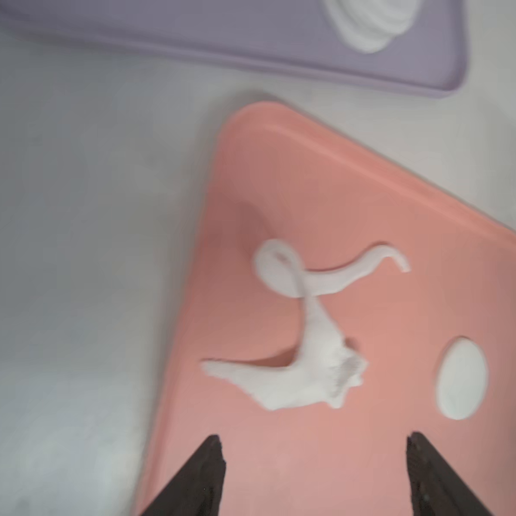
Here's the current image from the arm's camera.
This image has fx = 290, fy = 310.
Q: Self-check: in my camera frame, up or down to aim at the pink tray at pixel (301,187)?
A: up
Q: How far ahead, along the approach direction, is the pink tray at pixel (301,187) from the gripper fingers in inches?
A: 5.3 inches
